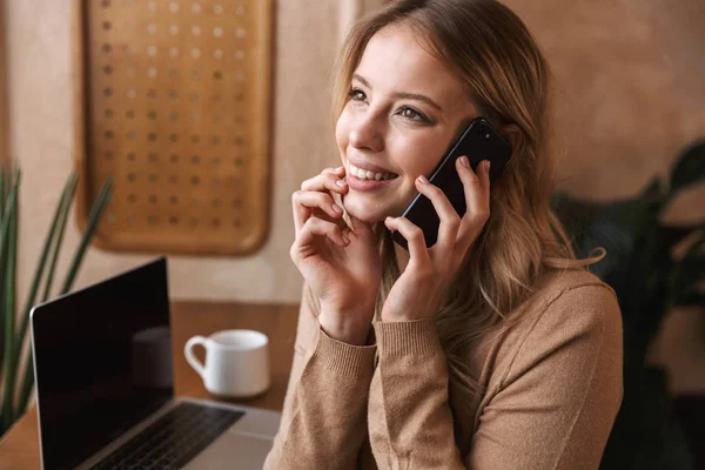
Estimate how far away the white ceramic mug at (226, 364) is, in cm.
127.9
